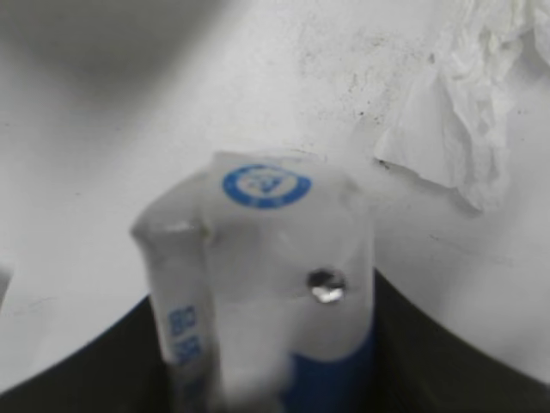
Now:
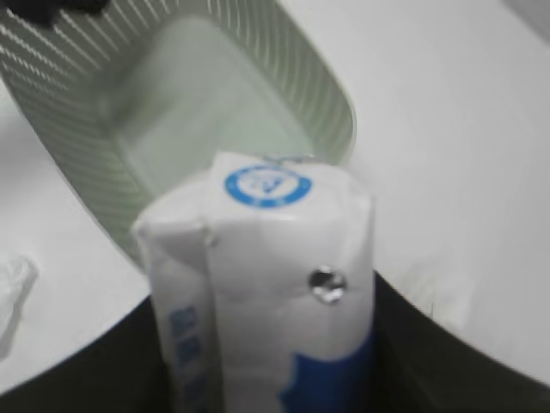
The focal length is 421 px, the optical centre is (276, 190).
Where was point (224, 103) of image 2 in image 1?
out of view
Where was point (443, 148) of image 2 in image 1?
out of view
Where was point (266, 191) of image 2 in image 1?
moved
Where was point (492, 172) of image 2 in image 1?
out of view
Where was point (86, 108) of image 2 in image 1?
out of view
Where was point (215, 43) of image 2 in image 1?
out of view
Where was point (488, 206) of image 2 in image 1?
out of view
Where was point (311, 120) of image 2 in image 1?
out of view
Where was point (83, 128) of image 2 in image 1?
out of view
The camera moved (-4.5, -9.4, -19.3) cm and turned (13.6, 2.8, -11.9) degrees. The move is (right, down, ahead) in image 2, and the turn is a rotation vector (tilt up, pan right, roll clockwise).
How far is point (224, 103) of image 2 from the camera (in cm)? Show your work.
In image 1: out of view, so can't triangulate
Estimated depth ≈ 37.4 cm
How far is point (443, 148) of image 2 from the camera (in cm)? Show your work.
In image 1: out of view, so can't triangulate
Estimated depth ≈ 36.2 cm
